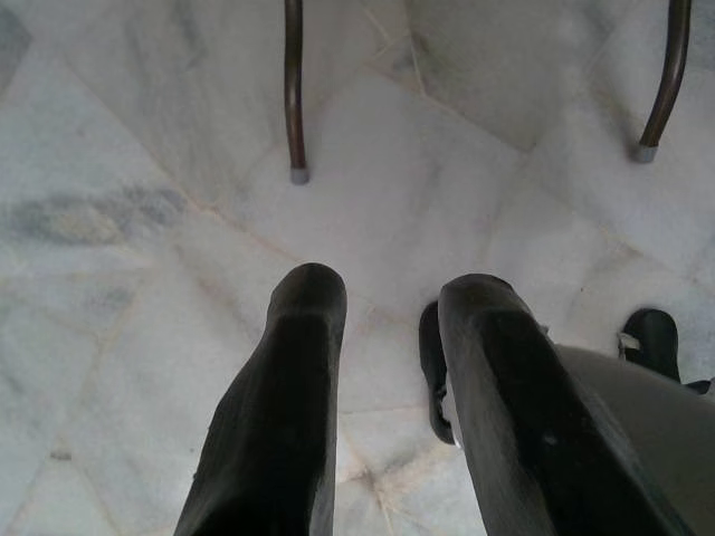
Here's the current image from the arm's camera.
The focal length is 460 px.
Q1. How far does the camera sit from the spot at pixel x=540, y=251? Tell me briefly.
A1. I'd estimate 62.5 centimetres.

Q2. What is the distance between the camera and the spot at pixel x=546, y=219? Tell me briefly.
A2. 62.4 centimetres, roughly.

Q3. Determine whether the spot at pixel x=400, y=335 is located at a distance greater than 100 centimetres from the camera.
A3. No.

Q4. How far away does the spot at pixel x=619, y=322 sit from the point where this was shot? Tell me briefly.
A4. Depth: 62.3 centimetres.

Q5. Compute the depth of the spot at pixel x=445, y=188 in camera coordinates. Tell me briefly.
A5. That's 63.0 centimetres.

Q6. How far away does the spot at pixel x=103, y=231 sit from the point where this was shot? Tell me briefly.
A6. That's 66.6 centimetres.

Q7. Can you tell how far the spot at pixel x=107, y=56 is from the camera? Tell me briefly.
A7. Roughly 66.4 centimetres.

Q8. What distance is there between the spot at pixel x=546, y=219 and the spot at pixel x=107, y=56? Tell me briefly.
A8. Just about 65.3 centimetres.

